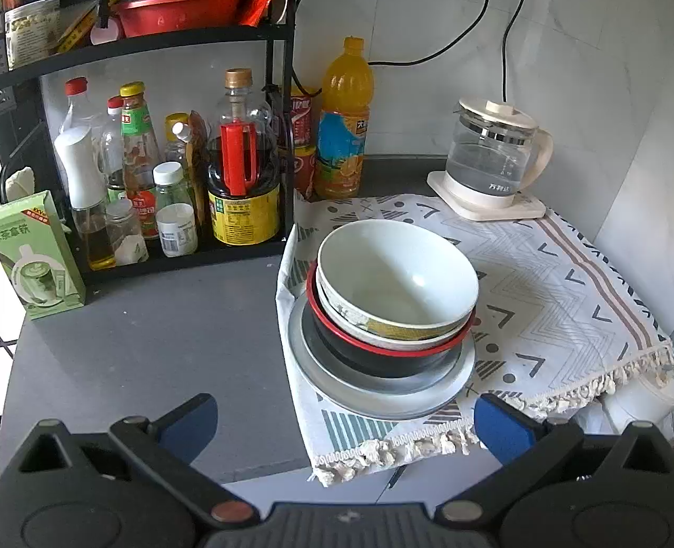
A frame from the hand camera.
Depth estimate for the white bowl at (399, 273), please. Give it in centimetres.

Maybe 40.9 cm.

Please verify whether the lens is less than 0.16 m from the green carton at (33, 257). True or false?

False.

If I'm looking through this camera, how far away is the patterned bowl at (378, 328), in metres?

Somewhere near 0.298 m.

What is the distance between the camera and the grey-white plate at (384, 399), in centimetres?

I'd say 33.8 cm.

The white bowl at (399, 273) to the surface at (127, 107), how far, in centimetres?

About 38.3 cm apart.

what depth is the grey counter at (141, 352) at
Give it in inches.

Somewhere near 15.7 in.

